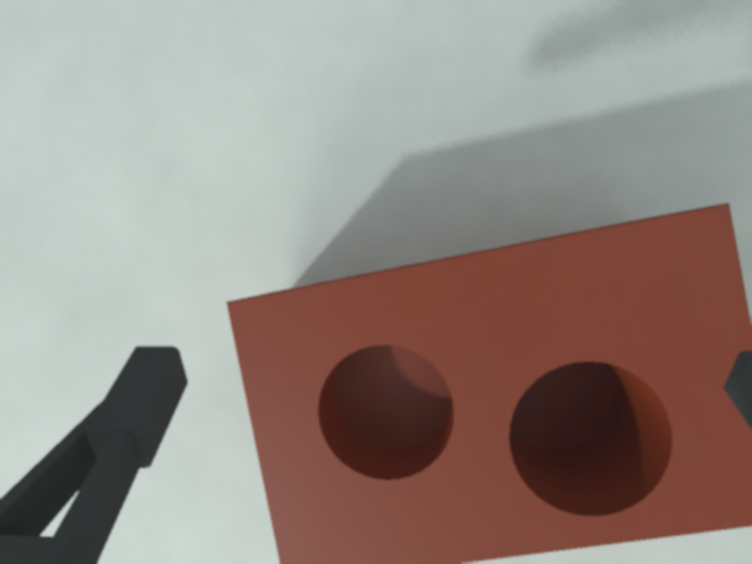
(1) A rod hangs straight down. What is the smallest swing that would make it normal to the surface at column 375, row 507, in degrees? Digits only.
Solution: 0
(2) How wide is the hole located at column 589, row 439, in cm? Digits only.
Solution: 4.2
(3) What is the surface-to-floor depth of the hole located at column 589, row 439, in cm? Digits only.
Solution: 5.1
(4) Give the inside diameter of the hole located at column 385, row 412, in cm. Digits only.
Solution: 3.8
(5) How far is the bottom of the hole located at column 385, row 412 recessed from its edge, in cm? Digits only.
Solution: 2.5
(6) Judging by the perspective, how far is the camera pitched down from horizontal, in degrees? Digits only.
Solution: 83
